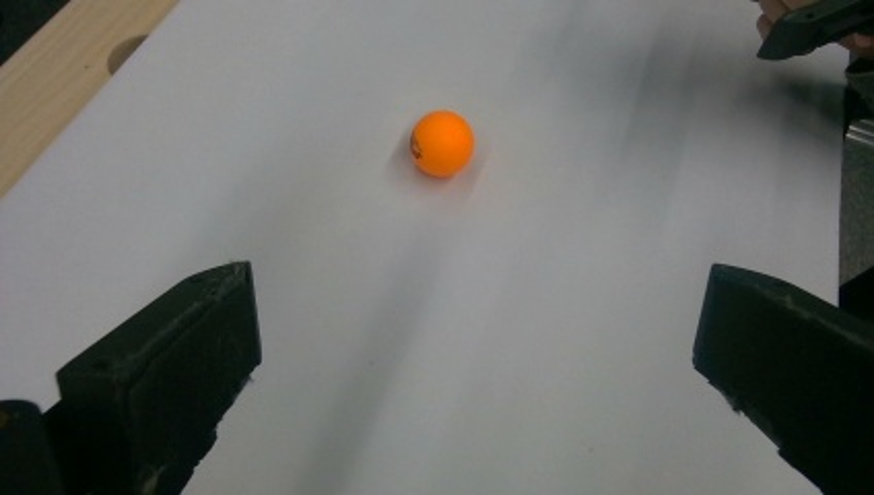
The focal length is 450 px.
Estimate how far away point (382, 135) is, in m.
0.31
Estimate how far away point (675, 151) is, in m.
0.32
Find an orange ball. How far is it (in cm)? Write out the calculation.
Position in the image: (442, 139)
Opposite edges: (442, 110), (442, 176)
Size in the image = 176 - 110 = 66 px
Real size ≈ 4.0 cm
Distance = focal length * real size / size in the image = 450 * 4.0 / 66 = 27.3 cm
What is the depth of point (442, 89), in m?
0.33
